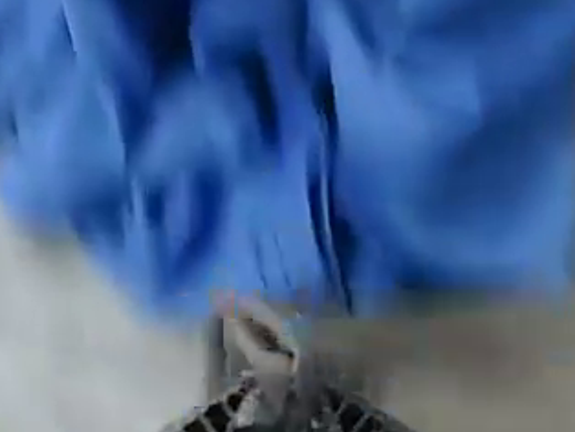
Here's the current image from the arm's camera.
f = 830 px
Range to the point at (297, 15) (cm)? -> 21.8 cm
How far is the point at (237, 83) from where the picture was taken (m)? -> 0.227 m
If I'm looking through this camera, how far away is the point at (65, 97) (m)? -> 0.233 m
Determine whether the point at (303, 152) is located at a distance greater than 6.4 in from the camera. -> Yes
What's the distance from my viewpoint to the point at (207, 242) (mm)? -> 216 mm
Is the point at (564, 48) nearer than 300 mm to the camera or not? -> Yes
